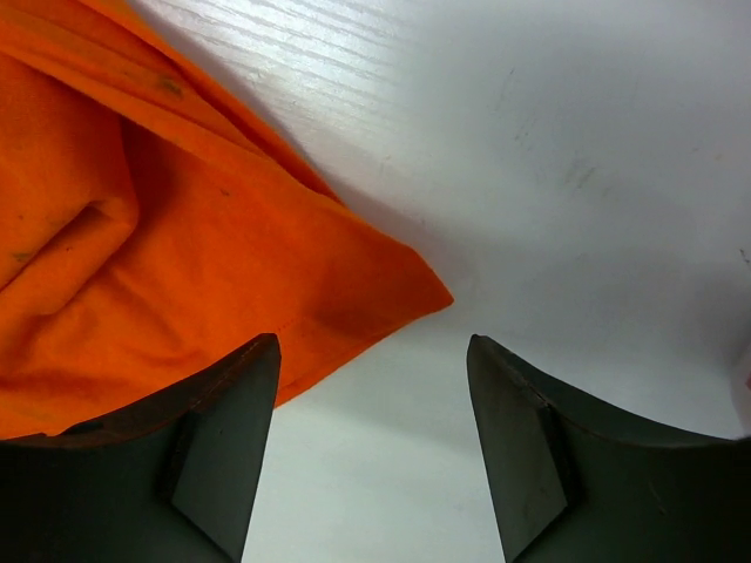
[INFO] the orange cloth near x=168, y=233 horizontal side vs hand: left
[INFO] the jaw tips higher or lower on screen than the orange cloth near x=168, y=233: lower
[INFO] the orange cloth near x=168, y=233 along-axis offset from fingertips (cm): 4
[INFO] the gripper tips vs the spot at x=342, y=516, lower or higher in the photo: higher
